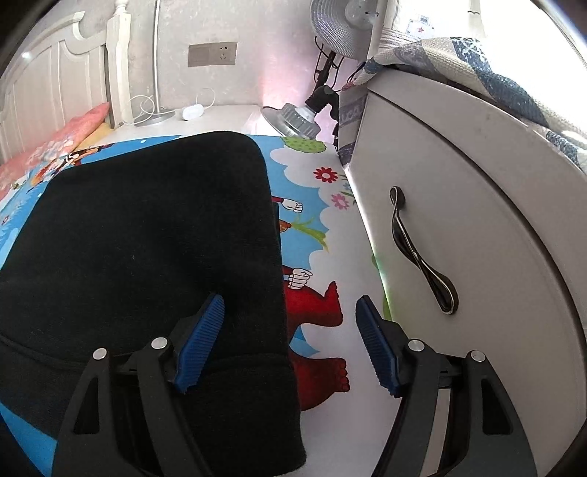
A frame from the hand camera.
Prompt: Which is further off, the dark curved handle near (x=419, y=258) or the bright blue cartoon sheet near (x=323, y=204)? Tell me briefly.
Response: The bright blue cartoon sheet, by depth.

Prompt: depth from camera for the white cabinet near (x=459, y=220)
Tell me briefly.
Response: About 115 millimeters from the camera.

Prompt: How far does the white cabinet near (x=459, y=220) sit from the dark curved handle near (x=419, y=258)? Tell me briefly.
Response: My estimate is 38 millimeters.

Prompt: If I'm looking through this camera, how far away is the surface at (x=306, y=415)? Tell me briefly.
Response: The surface at (x=306, y=415) sits about 120 millimeters away.

